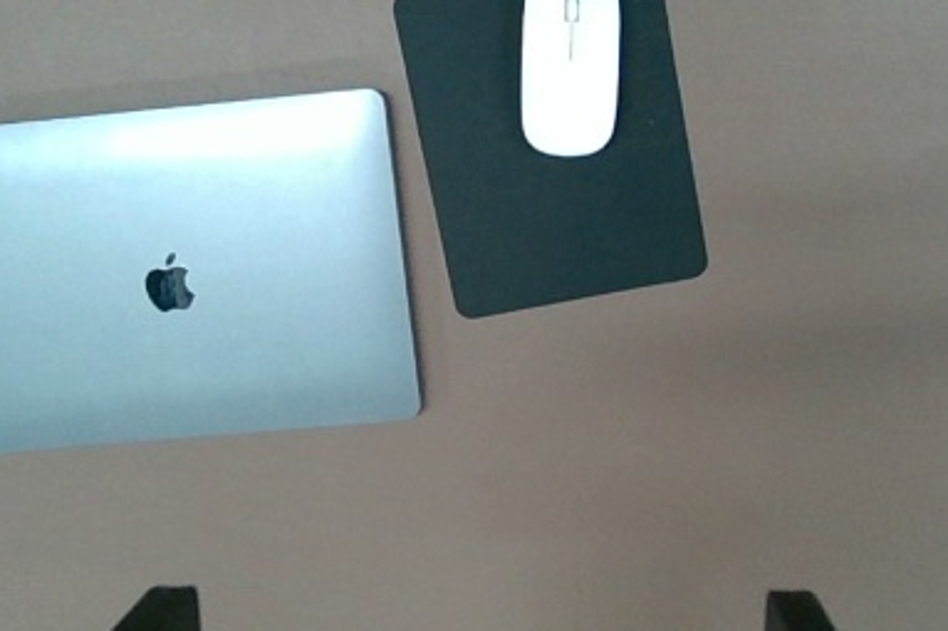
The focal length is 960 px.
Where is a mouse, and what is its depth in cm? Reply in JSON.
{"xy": [570, 63], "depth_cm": 57.0}
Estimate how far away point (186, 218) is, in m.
0.603
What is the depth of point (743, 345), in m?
0.627
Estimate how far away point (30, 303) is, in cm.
61.5
